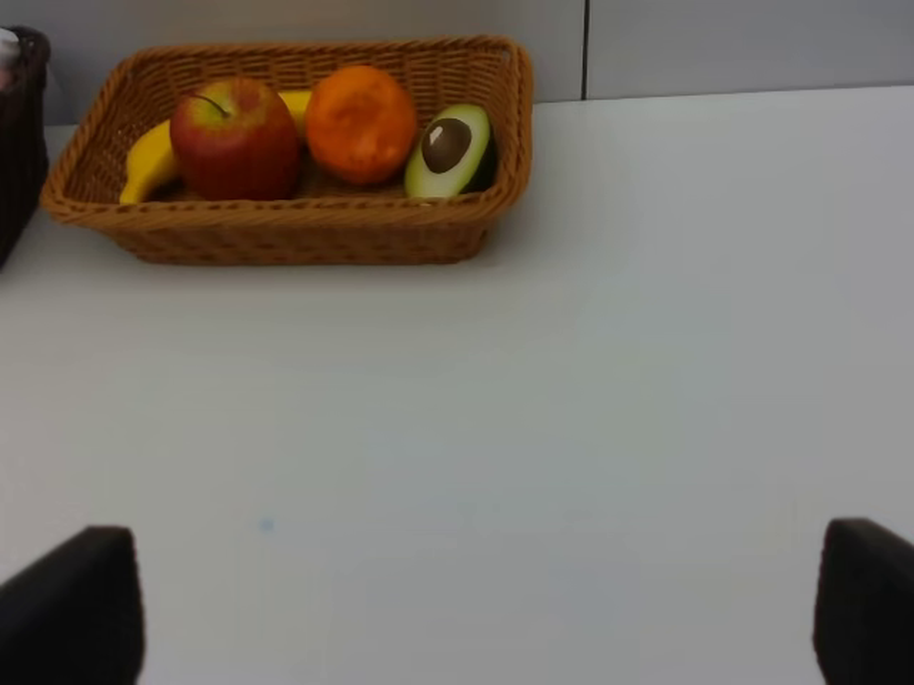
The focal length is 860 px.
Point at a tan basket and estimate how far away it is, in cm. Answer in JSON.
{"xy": [300, 237], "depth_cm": 52.1}
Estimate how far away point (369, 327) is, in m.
0.52
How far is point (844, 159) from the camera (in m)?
0.59
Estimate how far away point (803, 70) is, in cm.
63.4
